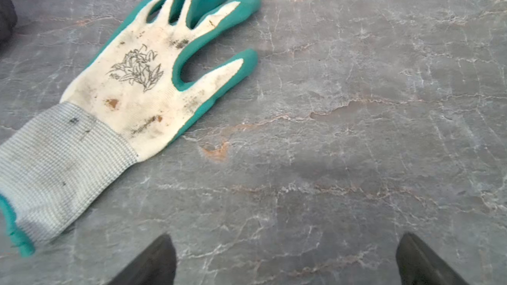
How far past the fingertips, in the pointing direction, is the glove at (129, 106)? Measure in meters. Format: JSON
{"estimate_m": 0.094}

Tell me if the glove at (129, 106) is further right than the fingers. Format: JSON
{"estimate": false}

